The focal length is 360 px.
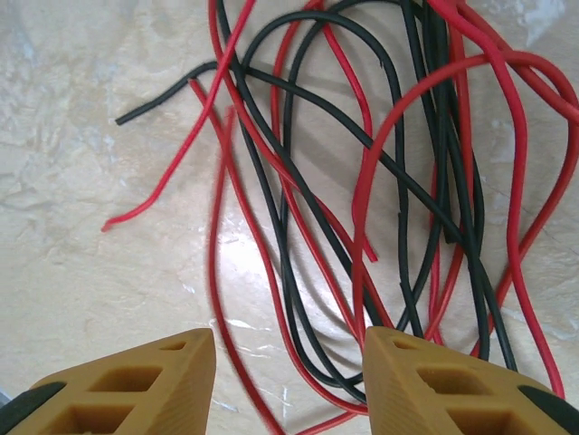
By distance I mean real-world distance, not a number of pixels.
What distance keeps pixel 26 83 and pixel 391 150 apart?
0.608 ft

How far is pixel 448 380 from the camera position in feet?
0.240

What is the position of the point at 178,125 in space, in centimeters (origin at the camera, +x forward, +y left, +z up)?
(15.9, 4.8, 4.0)

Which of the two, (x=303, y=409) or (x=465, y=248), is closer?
(x=465, y=248)

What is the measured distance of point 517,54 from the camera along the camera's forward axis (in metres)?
0.102

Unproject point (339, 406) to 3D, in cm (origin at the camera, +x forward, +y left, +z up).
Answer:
(15.3, -2.3, -8.2)

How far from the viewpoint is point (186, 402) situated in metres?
0.072

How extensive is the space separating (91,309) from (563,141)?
22.8 cm

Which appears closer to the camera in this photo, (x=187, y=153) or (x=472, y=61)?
(x=472, y=61)

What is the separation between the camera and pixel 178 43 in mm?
152

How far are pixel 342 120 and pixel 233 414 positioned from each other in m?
0.150

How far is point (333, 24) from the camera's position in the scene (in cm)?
12.6

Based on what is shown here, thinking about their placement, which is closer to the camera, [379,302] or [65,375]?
[65,375]

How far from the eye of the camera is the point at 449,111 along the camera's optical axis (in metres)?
0.118

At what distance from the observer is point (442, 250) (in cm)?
13.3

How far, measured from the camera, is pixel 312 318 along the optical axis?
0.155 metres

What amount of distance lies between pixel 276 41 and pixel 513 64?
0.270 ft
